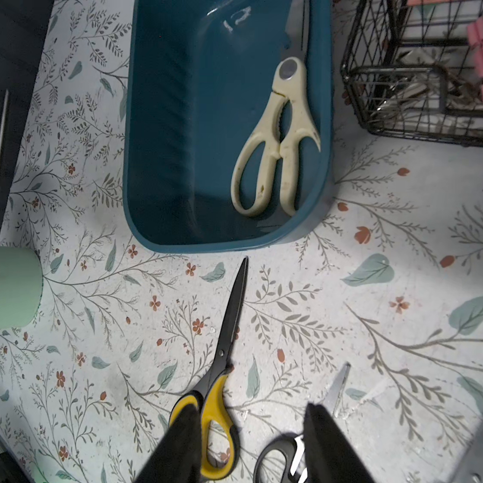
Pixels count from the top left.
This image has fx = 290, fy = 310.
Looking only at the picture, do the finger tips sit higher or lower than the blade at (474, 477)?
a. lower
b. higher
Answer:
b
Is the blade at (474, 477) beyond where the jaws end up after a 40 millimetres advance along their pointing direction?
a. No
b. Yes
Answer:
a
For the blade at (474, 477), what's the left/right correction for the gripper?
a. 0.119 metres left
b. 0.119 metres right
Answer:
b
